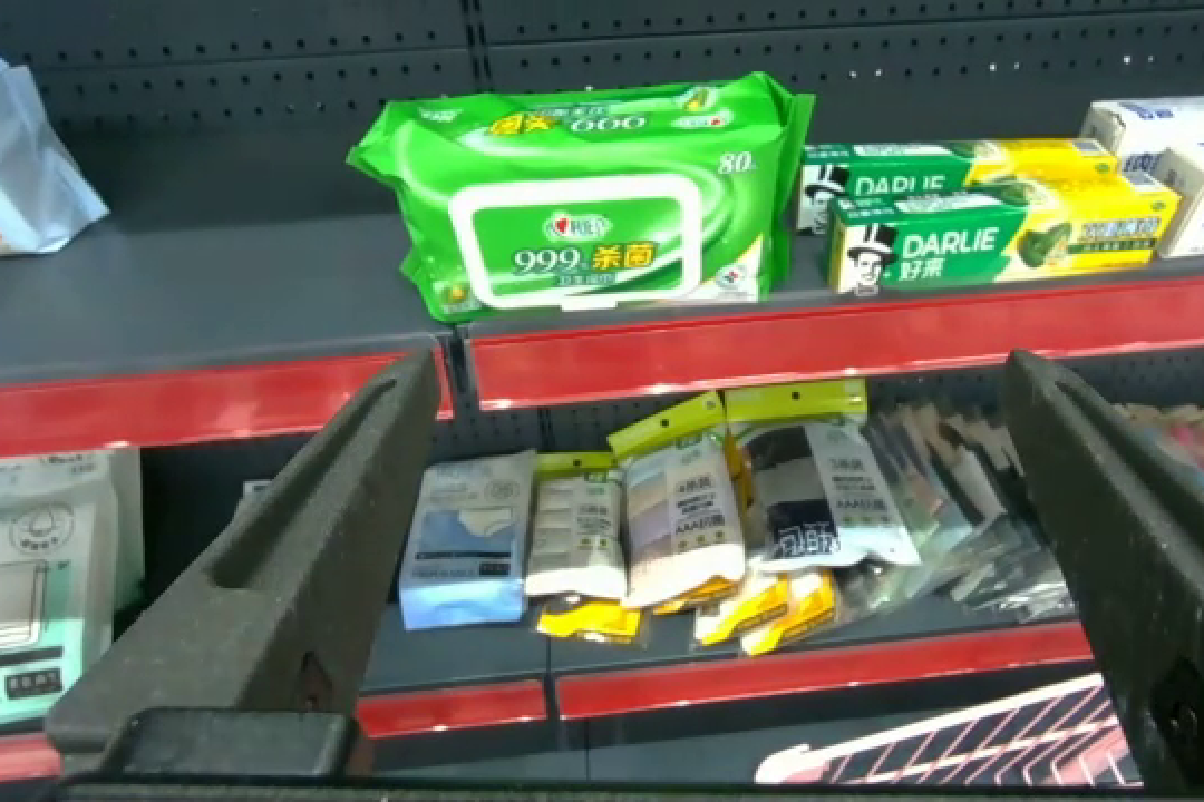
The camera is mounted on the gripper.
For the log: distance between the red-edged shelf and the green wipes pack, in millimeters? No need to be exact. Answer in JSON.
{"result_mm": 237}
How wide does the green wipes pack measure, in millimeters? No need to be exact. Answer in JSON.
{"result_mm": 112}
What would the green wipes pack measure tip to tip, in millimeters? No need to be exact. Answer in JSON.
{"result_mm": 199}
